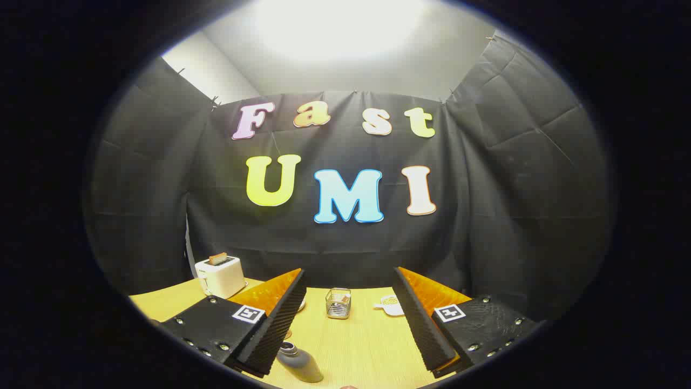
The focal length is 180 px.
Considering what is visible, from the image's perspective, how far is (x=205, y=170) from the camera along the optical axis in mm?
885

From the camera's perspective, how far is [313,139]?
0.886 m

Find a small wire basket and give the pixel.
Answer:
(339, 302)

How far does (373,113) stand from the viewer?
2.992 feet

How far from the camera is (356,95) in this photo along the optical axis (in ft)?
3.071

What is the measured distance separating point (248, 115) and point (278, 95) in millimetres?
266

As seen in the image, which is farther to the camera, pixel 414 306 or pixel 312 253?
pixel 312 253

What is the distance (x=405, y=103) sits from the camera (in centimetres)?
92.1

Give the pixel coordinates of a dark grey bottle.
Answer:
(299,364)

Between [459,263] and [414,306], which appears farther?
[459,263]

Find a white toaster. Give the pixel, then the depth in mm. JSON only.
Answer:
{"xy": [220, 275], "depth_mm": 464}

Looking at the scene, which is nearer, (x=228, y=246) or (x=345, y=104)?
(x=228, y=246)

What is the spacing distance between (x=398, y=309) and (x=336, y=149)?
851mm

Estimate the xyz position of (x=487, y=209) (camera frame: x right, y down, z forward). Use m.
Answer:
(0.617, 0.042, 0.618)

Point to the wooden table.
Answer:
[356,346]

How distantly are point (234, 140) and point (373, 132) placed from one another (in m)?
0.879

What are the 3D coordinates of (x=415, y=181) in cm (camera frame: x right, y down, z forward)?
(32.6, -11.3, 83.0)

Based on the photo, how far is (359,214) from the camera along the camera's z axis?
0.811 m

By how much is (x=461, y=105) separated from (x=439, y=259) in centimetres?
102.2

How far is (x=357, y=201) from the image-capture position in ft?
2.697

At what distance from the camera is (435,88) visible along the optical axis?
1.554 m
